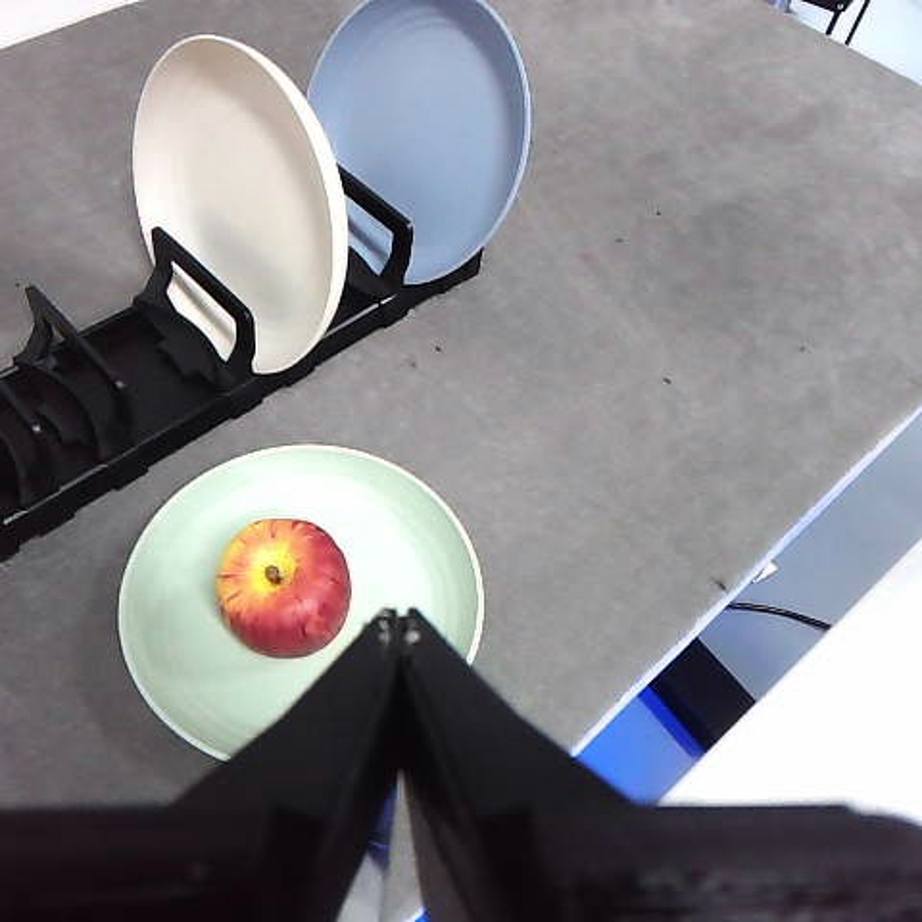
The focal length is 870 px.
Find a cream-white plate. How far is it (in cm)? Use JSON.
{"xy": [239, 202], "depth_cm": 56.5}
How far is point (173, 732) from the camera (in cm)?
46.4
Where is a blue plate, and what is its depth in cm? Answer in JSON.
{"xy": [423, 125], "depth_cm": 62.3}
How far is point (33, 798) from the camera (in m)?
0.442
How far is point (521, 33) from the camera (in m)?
0.877
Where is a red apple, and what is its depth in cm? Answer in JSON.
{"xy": [283, 582], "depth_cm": 45.3}
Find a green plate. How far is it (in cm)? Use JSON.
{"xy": [385, 546], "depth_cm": 52.9}
